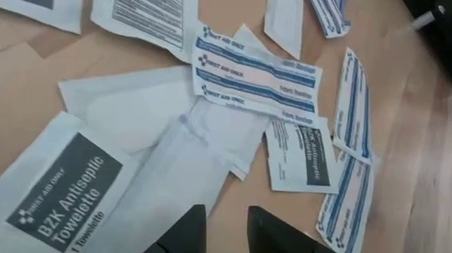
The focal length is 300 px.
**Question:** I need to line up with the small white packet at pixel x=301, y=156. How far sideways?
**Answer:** Right by 5.0 centimeters.

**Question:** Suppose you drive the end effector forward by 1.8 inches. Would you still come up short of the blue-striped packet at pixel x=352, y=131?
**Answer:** Yep.

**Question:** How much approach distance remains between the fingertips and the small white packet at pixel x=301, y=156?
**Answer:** 6.9 centimeters.

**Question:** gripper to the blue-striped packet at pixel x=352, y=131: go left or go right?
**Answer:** Right.

